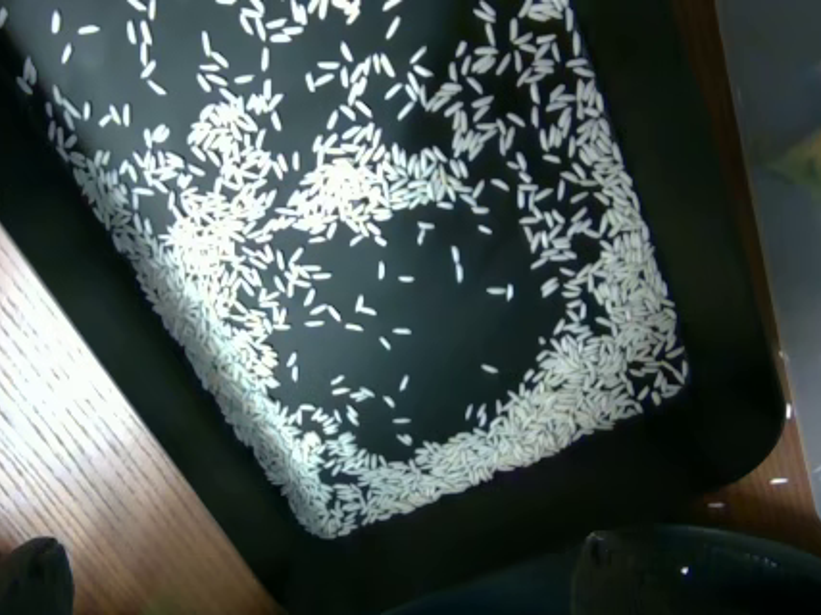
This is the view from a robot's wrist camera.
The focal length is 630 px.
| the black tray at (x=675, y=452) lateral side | right |
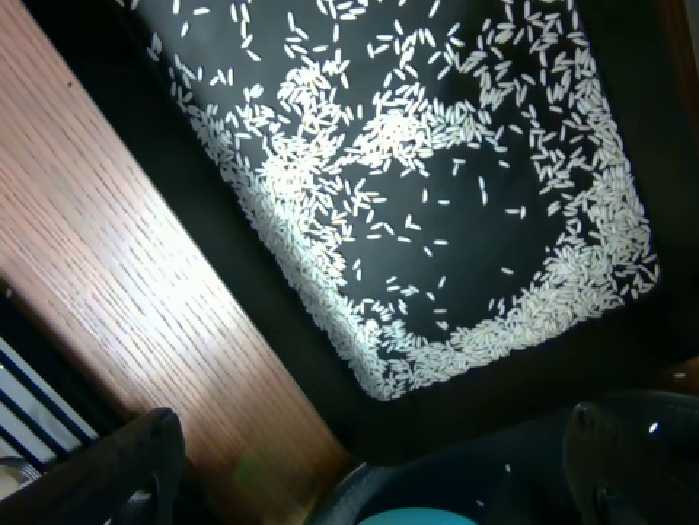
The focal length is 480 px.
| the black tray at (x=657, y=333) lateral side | right |
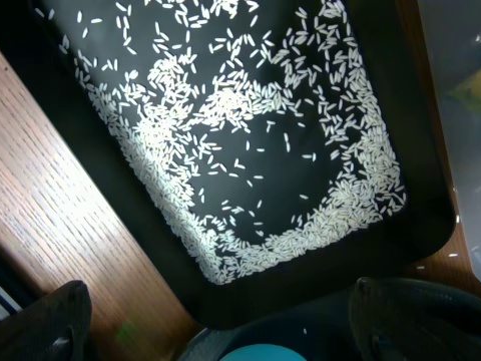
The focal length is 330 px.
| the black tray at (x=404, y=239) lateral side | right |
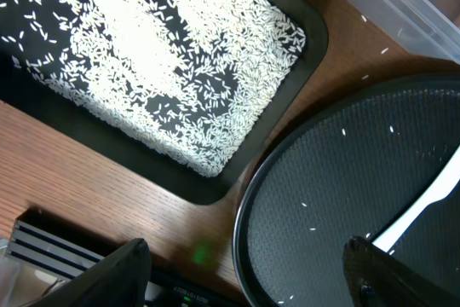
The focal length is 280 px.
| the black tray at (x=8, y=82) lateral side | left |
